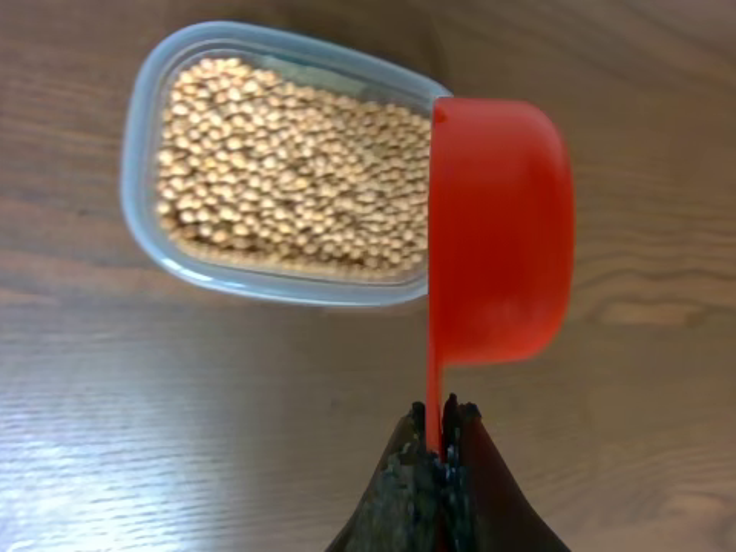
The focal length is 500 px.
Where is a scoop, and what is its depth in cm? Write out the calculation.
Position in the image: (502, 230)
Edge pixels: (429, 275), (568, 276)
Span in the image = sqrt((568 - 429)^2 + (276 - 275)^2) = 139 px
True span ≈ 2.8 cm
Depth = focal length * true span / span in the image = 500 * 2.8 / 139 = 10.1 cm
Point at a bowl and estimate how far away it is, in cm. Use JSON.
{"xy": [325, 66], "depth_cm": 23.6}
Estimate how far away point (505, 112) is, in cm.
10.4
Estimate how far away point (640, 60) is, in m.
0.399
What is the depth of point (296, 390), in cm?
30.8
